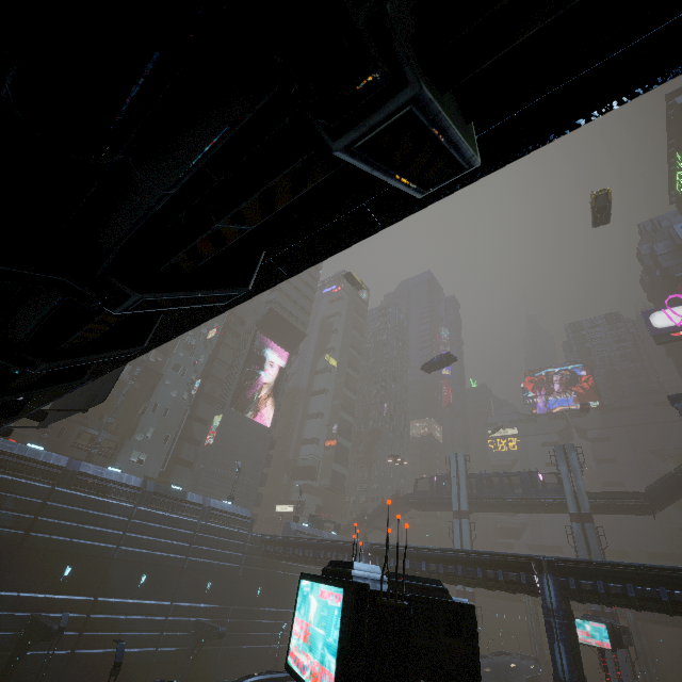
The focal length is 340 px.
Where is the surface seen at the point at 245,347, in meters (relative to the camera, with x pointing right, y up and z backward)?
(-15.51, -1.13, -55.44)

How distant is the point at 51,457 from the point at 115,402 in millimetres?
17111

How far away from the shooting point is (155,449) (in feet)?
137

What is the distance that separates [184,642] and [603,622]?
31.4 metres

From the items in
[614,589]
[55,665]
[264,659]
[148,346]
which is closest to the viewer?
[148,346]

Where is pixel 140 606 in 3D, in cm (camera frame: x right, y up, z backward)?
(-1537, -2034, -2609)

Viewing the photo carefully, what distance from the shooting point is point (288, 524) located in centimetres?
4078

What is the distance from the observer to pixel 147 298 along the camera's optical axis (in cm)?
154

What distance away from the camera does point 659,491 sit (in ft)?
123

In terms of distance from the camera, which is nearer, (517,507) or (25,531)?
(25,531)

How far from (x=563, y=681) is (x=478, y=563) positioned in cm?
627

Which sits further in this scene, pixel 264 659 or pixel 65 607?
pixel 264 659

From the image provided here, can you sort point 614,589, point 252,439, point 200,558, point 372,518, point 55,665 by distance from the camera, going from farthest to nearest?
point 372,518
point 252,439
point 200,558
point 55,665
point 614,589

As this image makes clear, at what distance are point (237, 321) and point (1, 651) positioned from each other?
147ft

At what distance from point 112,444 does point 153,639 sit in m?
20.7

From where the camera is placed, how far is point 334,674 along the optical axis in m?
4.80

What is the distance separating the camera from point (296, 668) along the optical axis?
19.6 feet

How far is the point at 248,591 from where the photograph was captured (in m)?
33.4

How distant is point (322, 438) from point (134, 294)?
255 feet

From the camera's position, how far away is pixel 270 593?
115 feet

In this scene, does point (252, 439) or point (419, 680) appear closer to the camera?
point (419, 680)

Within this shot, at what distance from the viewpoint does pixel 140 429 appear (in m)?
40.9

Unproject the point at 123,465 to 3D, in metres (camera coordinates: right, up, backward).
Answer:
(-24.64, -14.04, -38.56)
